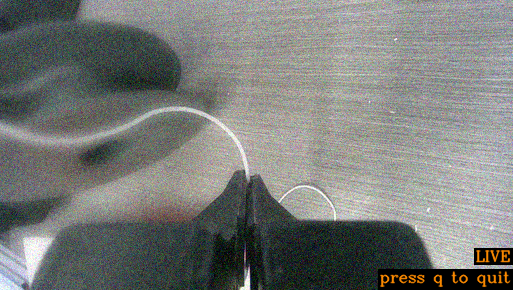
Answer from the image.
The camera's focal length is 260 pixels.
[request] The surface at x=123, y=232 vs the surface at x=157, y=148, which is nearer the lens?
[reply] surface at x=123, y=232
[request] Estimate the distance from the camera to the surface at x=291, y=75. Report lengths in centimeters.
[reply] 27.3
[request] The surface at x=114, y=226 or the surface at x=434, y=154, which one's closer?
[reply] surface at x=114, y=226
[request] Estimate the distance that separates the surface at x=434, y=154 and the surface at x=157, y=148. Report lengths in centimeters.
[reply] 26.9
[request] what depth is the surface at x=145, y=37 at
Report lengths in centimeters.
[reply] 22.2
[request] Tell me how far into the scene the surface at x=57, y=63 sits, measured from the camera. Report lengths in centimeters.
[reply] 19.6
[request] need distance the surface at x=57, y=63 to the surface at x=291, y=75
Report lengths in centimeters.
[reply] 20.4
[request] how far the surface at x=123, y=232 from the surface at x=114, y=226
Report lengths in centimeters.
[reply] 0.2
